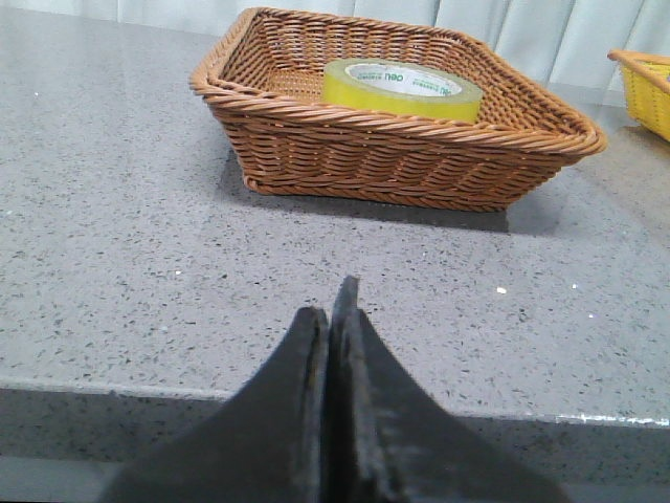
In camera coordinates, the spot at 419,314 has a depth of 23.6 cm.
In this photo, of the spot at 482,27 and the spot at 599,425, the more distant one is the spot at 482,27.
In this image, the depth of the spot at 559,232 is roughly 33.1 cm.
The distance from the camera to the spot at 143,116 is 40.5 cm.
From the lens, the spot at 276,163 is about 29.5 cm away.
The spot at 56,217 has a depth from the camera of 26.3 cm.
